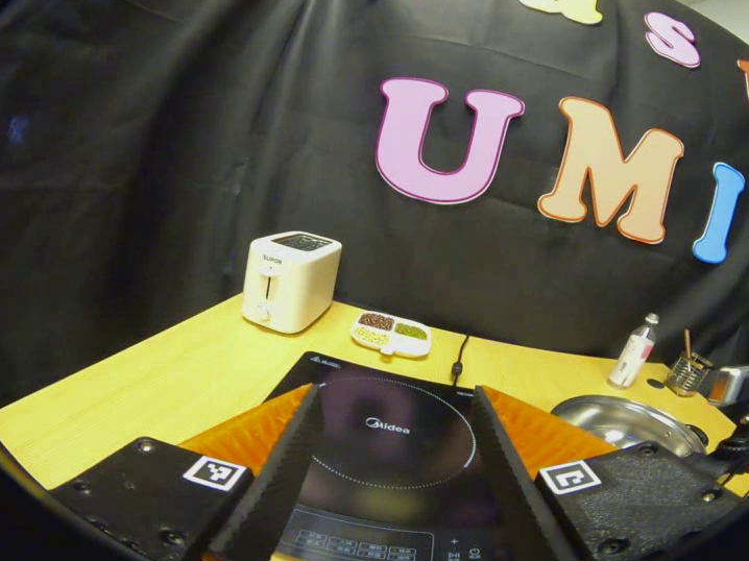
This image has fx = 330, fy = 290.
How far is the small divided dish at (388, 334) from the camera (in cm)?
64.8
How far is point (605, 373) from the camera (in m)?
0.598
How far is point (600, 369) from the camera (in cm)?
61.7
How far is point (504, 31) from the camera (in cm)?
62.8
